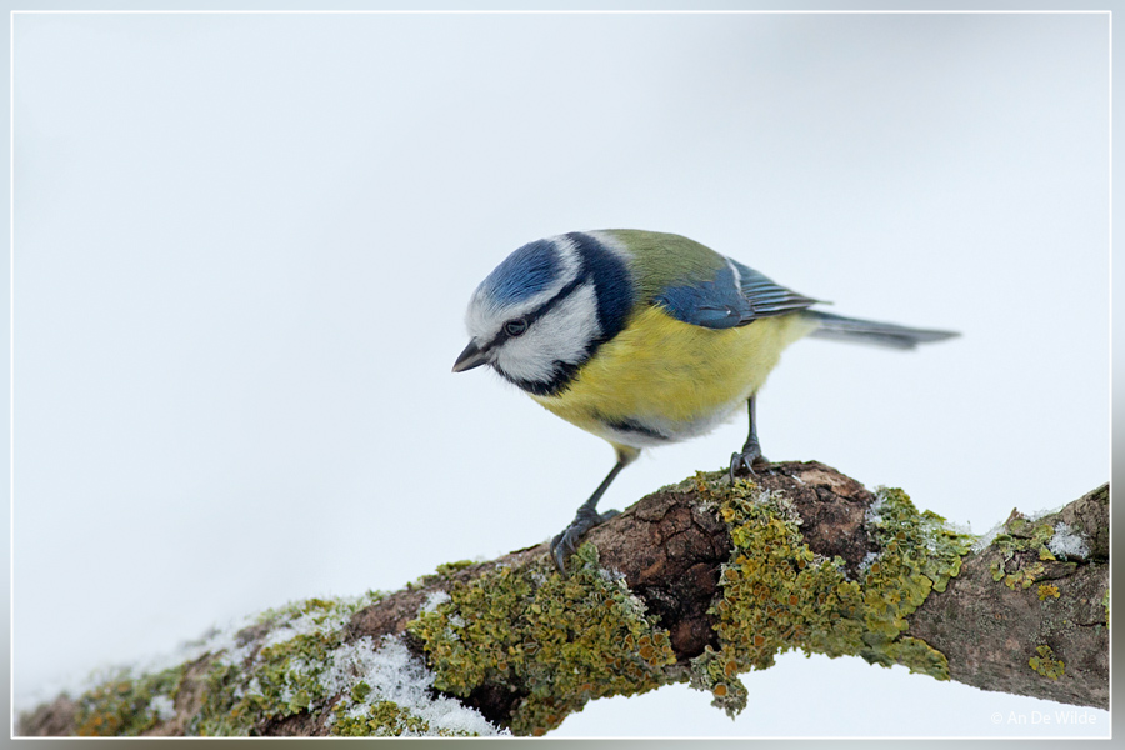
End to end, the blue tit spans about 11 cm.
